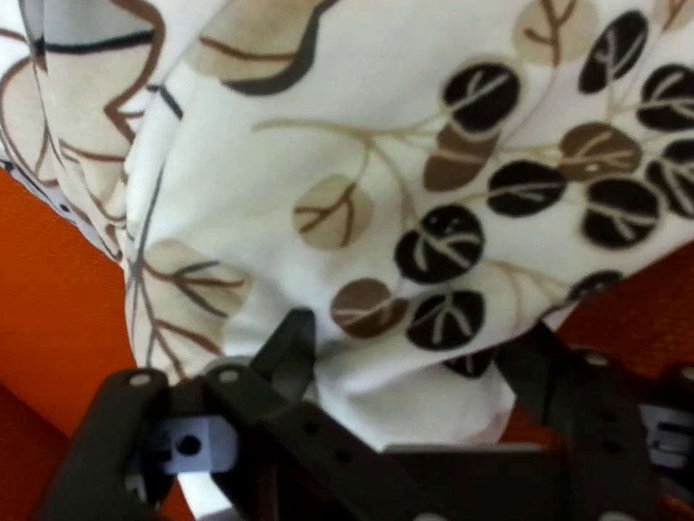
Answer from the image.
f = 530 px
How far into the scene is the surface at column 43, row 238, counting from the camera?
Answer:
Approximately 28.4 cm.
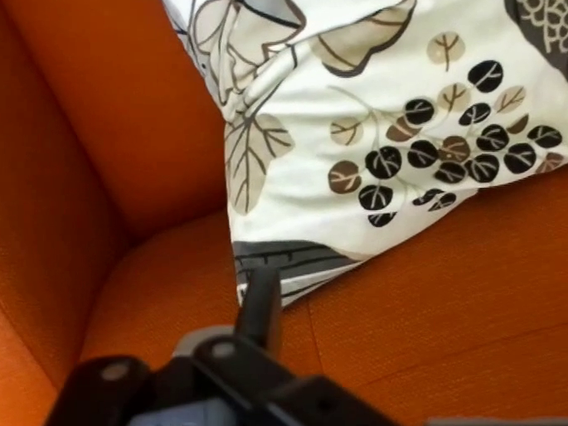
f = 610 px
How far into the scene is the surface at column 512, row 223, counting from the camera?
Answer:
Approximately 38.0 cm.
